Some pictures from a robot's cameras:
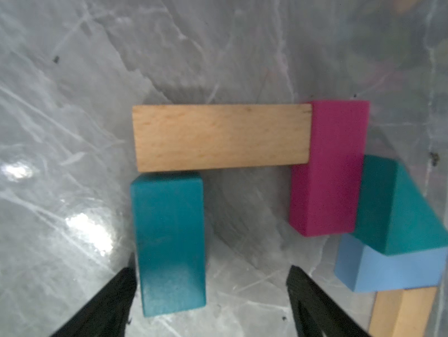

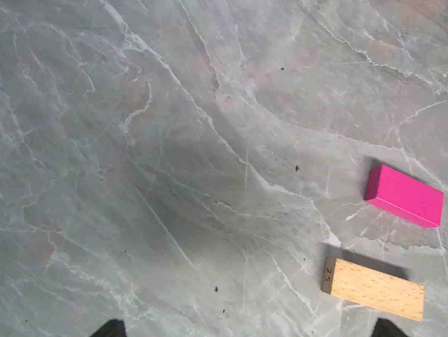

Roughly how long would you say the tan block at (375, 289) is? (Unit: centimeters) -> 7.8
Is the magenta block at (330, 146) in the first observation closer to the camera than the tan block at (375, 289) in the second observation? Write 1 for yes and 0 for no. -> 1
